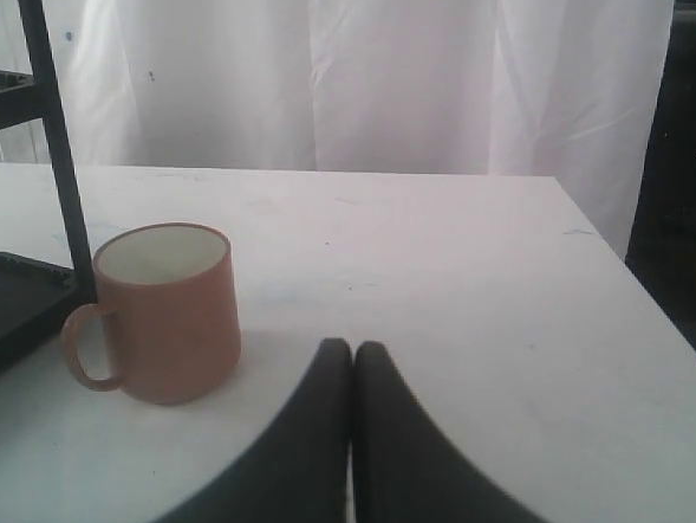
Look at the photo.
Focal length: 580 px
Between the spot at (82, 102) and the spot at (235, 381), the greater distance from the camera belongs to the spot at (82, 102).
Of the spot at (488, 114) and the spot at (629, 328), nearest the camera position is the spot at (629, 328).
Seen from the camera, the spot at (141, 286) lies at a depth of 0.325 m.
